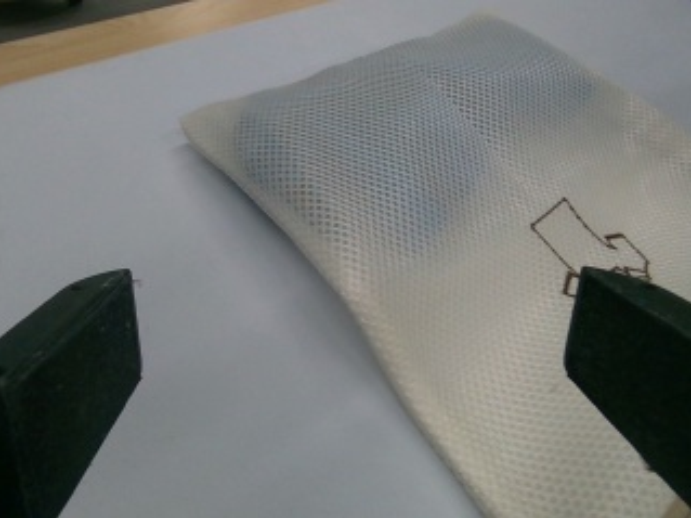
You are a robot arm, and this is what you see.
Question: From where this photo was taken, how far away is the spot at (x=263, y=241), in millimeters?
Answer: 257 mm

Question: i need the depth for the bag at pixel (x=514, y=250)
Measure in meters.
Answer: 0.260 m

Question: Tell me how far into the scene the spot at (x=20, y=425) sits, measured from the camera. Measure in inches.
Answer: 2.2 in

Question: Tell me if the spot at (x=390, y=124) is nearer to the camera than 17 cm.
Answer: no

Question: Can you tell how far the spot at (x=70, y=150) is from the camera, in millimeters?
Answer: 281 mm

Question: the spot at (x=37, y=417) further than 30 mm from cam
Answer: yes

